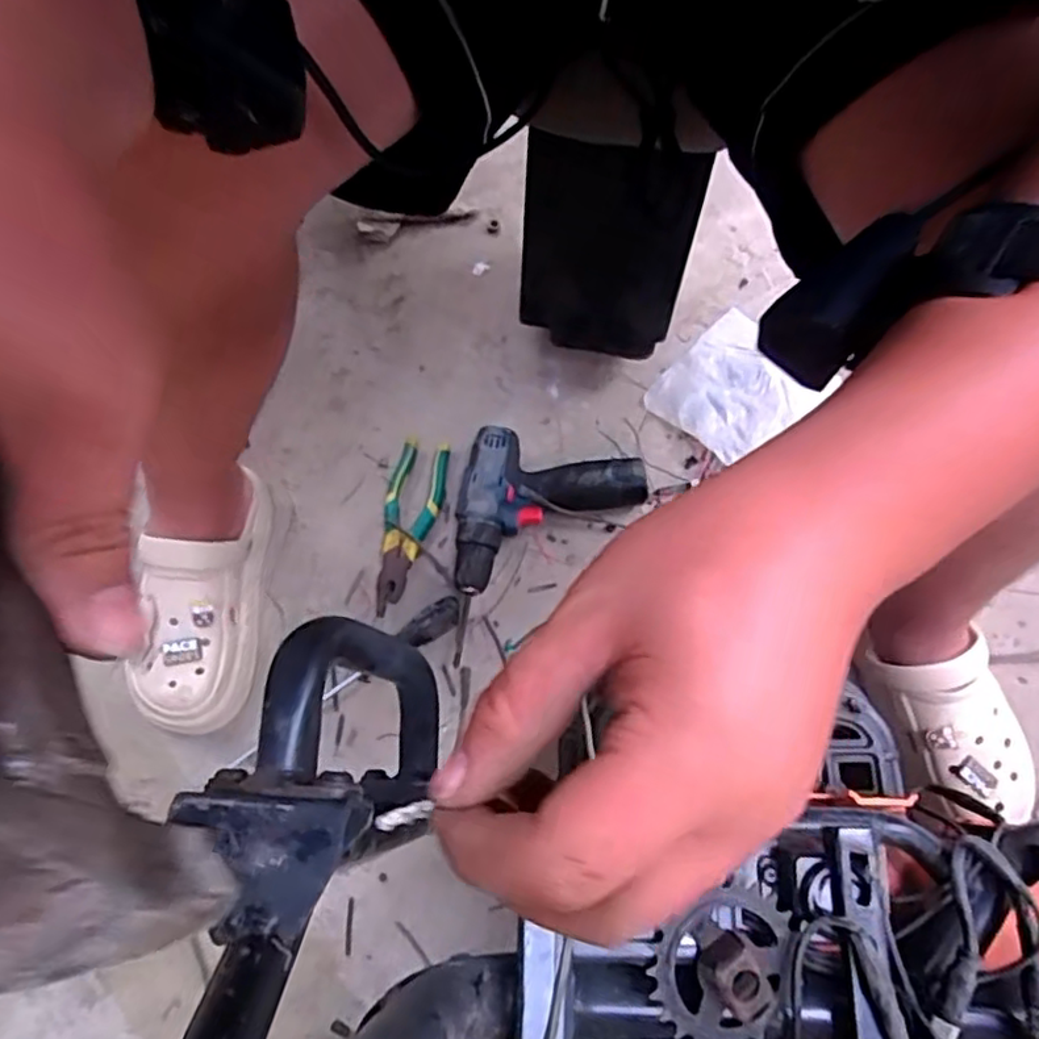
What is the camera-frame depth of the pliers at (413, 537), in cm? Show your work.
Edge pixels: (414, 441), (379, 618)
True span parallel to the image plane ≈ 19.1 cm
Span in the image = √((414 - 379)² + (618 - 441)²) = 180 px
Focal length ≈ 740 px
Distance = focal length · true span / span in the image = 740 · 19.1 / 180 = 78.5 cm
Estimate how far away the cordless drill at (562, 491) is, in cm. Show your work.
Edge pixels: (456, 641), (647, 476)
True span parallel to the image plane ≈ 25.9 cm
Span in the image = √((647 - 456)² + (641 - 476)²) = 252 px
Distance = focal length · true span / span in the image = 740 · 25.9 / 252 = 76.1 cm
